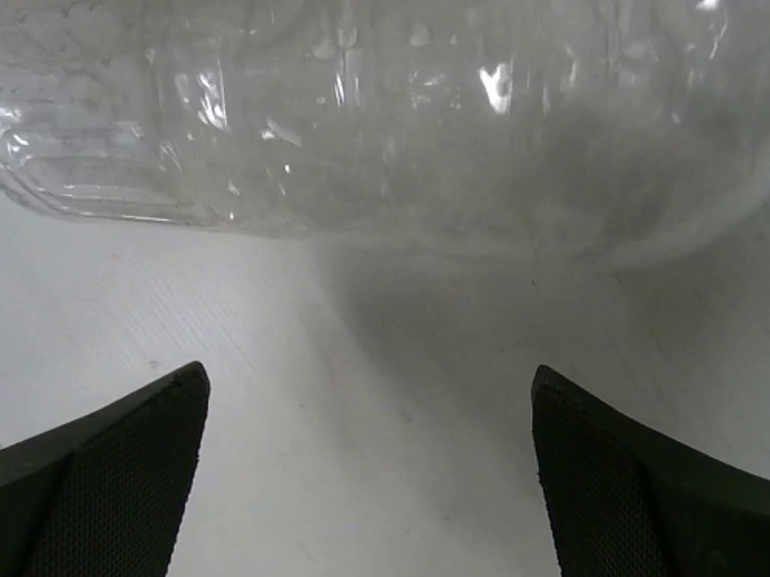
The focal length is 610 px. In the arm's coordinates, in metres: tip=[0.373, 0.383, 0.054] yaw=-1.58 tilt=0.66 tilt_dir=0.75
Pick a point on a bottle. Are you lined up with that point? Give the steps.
Bottle: at (597, 96)
Spot straight below the gripper: (430, 321)
Offset right in the image ≈ 0.040 m
Offset up in the image ≈ 0.066 m
Image right, in the arm's axes = (cos(yaw), sin(yaw)) = (cos(-1.58), sin(-1.58)) = (-0.009, -1.000)
Image up, in the arm's axes = (-sin(yaw), cos(yaw)) = (1.000, -0.009)
Move = offset right × image right + offset up × image up = 0.040 × (-0.009, -1.000) + 0.066 × (1.000, -0.009) = (0.066, -0.041) m
New position = tip + move = (0.373, 0.383) + (0.066, -0.041) = (0.439, 0.342) m
Length of the move = √(0.066² + (-0.041)²) = 0.078 m
Lined up (within 0.02 m)? 0.078 ≥ 0.02, so no
